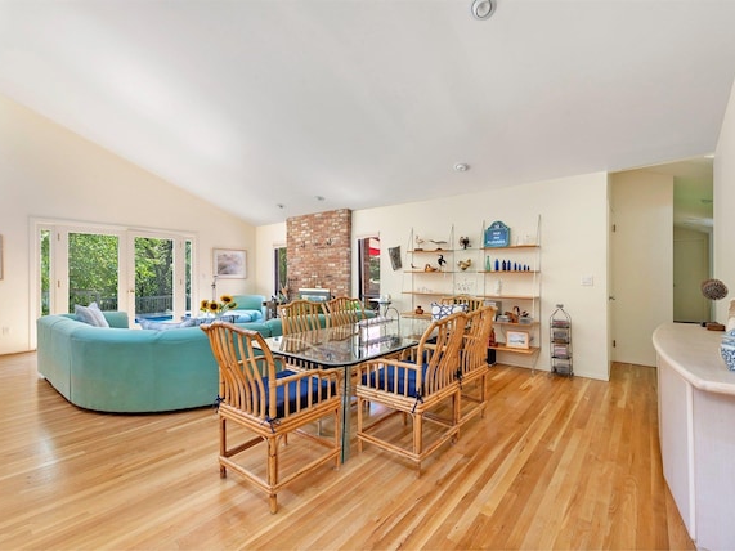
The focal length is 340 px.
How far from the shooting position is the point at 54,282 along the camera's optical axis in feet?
19.0

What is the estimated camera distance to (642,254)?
168 inches

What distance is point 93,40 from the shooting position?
3581 millimetres

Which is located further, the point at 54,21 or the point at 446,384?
the point at 54,21

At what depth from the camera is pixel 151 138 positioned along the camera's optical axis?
5.34m

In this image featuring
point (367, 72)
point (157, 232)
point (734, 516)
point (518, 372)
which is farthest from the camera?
point (157, 232)

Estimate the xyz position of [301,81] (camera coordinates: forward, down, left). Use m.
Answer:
(3.42, -1.93, 0.64)

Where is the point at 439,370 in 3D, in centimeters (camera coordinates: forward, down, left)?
(221, 62, -48)

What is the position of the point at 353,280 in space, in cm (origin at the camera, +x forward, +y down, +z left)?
(637, 8, 24)

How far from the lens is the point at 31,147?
5515mm

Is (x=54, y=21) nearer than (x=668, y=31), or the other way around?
(x=668, y=31)

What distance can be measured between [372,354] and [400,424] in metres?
0.85

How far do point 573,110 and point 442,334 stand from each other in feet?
8.15

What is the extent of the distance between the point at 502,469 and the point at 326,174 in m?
4.37

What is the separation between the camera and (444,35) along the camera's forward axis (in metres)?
2.56

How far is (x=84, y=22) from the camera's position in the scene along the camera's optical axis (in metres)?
3.39

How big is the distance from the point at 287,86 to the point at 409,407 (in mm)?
3285

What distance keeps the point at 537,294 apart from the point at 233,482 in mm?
3829

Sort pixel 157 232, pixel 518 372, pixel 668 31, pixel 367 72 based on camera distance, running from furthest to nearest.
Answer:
pixel 157 232, pixel 518 372, pixel 367 72, pixel 668 31

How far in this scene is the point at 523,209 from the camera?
4371mm

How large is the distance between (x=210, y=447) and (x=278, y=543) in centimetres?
113

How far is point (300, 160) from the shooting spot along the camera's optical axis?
4926 millimetres
